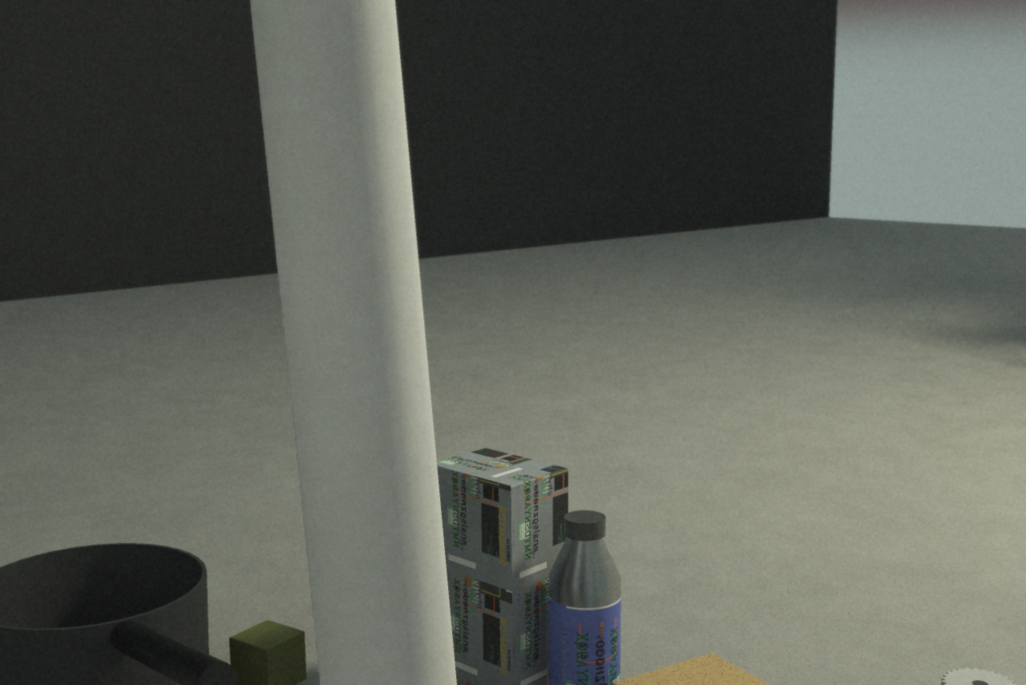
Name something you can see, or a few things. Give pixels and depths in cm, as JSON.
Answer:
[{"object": "cube", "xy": [268, 654], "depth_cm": 89.5}, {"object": "bottle", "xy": [584, 605], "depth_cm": 84.8}]

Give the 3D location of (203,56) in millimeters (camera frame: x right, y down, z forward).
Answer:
(-853, -787, 3296)

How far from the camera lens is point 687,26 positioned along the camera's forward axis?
466.9 cm

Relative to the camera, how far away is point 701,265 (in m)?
3.668

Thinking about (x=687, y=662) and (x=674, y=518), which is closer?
(x=687, y=662)

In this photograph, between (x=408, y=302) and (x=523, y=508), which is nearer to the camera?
(x=408, y=302)

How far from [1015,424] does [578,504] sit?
2.392ft

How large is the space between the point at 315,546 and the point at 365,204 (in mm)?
133

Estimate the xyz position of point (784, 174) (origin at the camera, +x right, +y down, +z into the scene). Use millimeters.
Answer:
(1186, -734, 5233)

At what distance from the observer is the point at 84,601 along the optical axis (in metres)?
0.962

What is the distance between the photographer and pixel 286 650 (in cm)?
91.1

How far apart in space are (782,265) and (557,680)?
2932 mm

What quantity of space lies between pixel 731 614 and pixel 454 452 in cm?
60.1

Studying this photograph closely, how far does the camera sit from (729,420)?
1738mm

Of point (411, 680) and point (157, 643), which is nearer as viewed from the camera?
point (411, 680)

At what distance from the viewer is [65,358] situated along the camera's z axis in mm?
2248

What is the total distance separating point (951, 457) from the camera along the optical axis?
1.537 metres

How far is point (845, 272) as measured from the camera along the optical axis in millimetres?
3461
